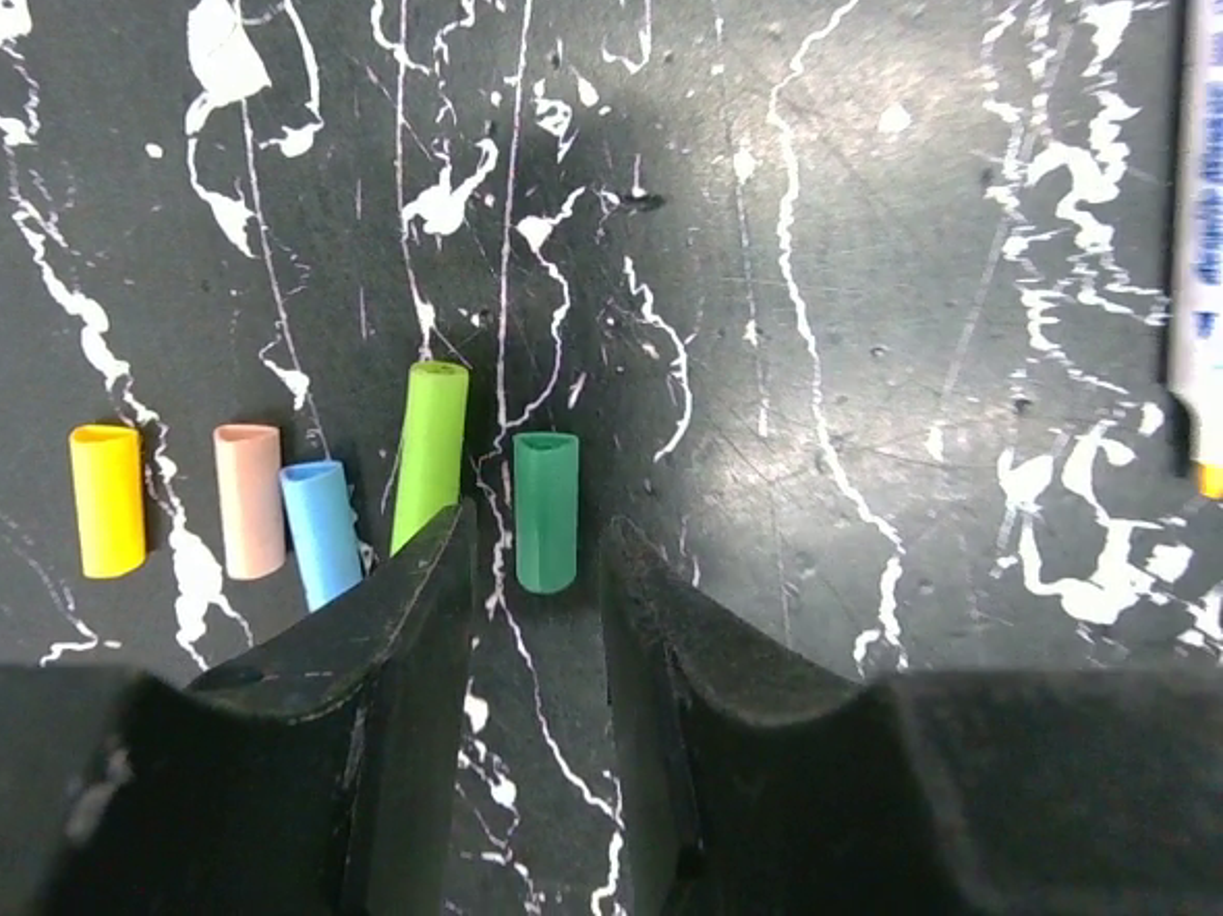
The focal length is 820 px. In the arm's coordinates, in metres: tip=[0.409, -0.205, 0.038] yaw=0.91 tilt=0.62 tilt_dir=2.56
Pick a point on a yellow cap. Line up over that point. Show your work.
Yellow cap: at (1207, 469)
Spot straight below the gripper: (537, 512)
Gap right in the picture ≈ 0.123 m
Gap up in the picture ≈ 0.011 m
Picture right, in the arm's axes = (cos(yaw), sin(yaw)) = (cos(0.91), sin(0.91)) = (0.614, 0.790)
Picture up, in the arm's axes = (-sin(yaw), cos(yaw)) = (-0.790, 0.614)
Move = gap right × picture right + gap up × picture up = 0.123 × (0.614, 0.790) + 0.011 × (-0.790, 0.614) = (0.067, 0.104) m
Goal = tip + move = (0.409, -0.205) + (0.067, 0.104) = (0.476, -0.101) m
Distance to move = √(0.067² + 0.104²) = 0.124 m
Lined up to begin with (within 0.02 m)? 0.124 ≥ 0.02, so no
